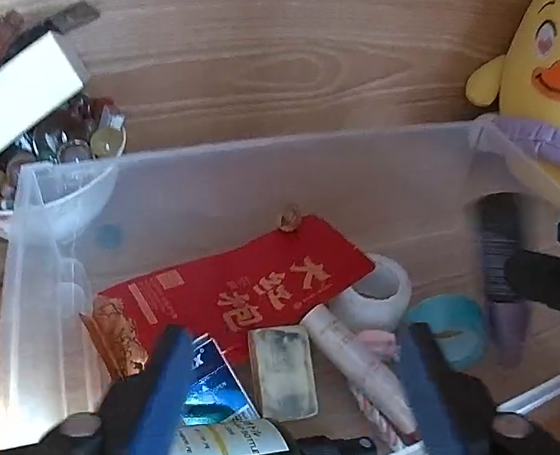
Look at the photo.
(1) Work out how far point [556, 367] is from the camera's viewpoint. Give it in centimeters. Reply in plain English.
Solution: Point [556, 367] has a depth from the camera of 22.0 cm.
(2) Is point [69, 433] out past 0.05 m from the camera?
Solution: yep
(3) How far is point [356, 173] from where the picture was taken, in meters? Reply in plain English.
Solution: From the viewpoint of this photo, point [356, 173] is 0.251 m away.
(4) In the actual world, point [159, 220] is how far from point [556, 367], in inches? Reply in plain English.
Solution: Point [159, 220] and point [556, 367] sit about 9.0 in from each other.
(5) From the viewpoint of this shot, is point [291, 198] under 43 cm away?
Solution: yep
